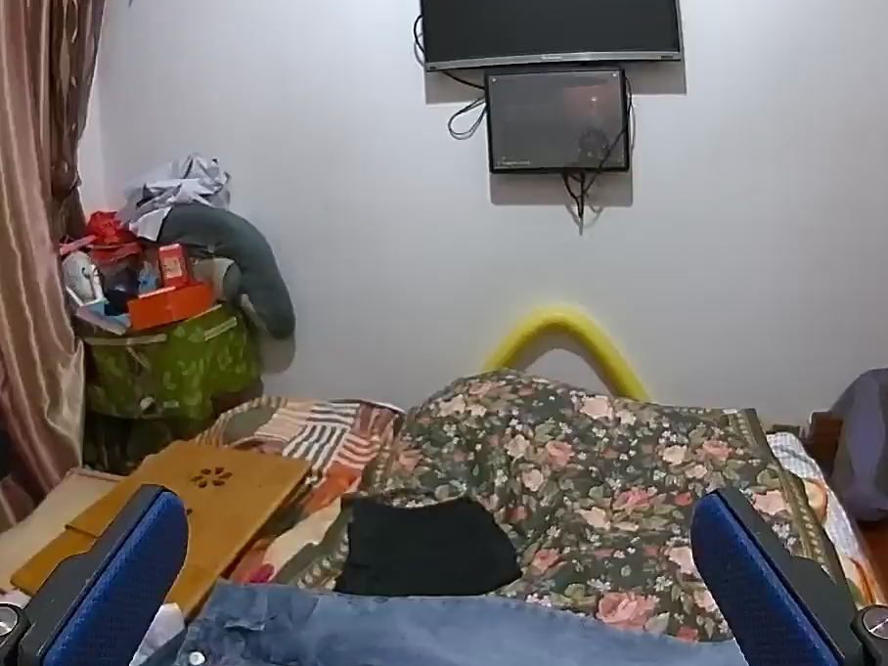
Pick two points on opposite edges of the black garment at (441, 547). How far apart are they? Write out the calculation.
True size ≈ 22.2 cm
Edges: (348, 547), (512, 547)
Size in the image = 512 - 348 = 164 px
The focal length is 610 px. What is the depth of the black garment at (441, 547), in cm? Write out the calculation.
Depth = focal length · true size / size in the image = 610 · 22.2 / 164 = 82.6 cm
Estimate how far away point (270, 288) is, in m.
1.890
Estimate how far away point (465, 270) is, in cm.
182.9
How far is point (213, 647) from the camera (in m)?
0.543
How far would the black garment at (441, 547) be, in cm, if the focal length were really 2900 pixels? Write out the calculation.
Depth = focal length · true size / size in the image = 2900 · 22.2 / 164 = 392.6 cm
